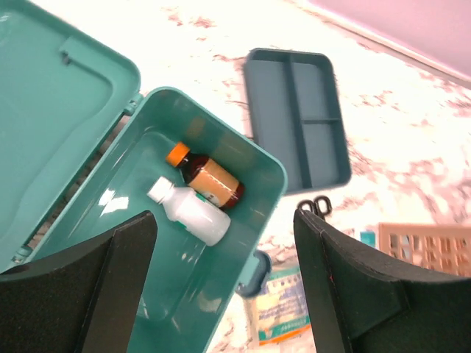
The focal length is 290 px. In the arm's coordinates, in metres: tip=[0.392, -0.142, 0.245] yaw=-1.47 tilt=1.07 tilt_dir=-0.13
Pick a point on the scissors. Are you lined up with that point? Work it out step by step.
Scissors: at (313, 204)
Where the gripper would land if lowered straight down: (159, 221)
Offset right in the image ≈ 0.230 m
Offset up in the image ≈ 0.027 m
Image right, in the arm's axes = (cos(yaw), sin(yaw)) = (cos(-1.47), sin(-1.47)) = (0.101, -0.995)
Image up, in the arm's axes = (-sin(yaw), cos(yaw)) = (0.995, 0.101)
Move = offset right × image right + offset up × image up = 0.230 × (0.101, -0.995) + 0.027 × (0.995, 0.101) = (0.050, -0.226) m
Goal = tip + move = (0.392, -0.142) + (0.050, -0.226) = (0.442, -0.368) m
Distance to move = √(0.050² + (-0.226)²) = 0.231 m
Lined up (within 0.02 m)? 0.231 ≥ 0.02, so no
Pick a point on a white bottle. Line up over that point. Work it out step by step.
White bottle: at (187, 207)
Where the gripper would land if lowered straight down: (159, 221)
Offset right in the image ≈ 0.024 m
Offset up in the image ≈ 0.015 m
Image right, in the arm's axes = (cos(yaw), sin(yaw)) = (cos(-1.47), sin(-1.47)) = (0.101, -0.995)
Image up, in the arm's axes = (-sin(yaw), cos(yaw)) = (0.995, 0.101)
Move = offset right × image right + offset up × image up = 0.024 × (0.101, -0.995) + 0.015 × (0.995, 0.101) = (0.017, -0.022) m
Goal = tip + move = (0.392, -0.142) + (0.017, -0.022) = (0.409, -0.164) m
Distance to move = √(0.017² + (-0.022)²) = 0.028 m
Already lined up (within 0.02 m)? 0.028 ≥ 0.02, so no
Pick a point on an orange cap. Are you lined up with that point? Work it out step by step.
Orange cap: at (180, 150)
Where the gripper would land if lowered straight down: (159, 221)
Offset right in the image ≈ 0.015 m
Offset up in the image ≈ 0.082 m
Image right, in the arm's axes = (cos(yaw), sin(yaw)) = (cos(-1.47), sin(-1.47)) = (0.101, -0.995)
Image up, in the arm's axes = (-sin(yaw), cos(yaw)) = (0.995, 0.101)
Move = offset right × image right + offset up × image up = 0.015 × (0.101, -0.995) + 0.082 × (0.995, 0.101) = (0.083, -0.007) m
Goal = tip + move = (0.392, -0.142) + (0.083, -0.007) = (0.475, -0.149) m
Distance to move = √(0.083² + (-0.007)²) = 0.083 m
Lined up (within 0.02 m)? 0.083 ≥ 0.02, so no
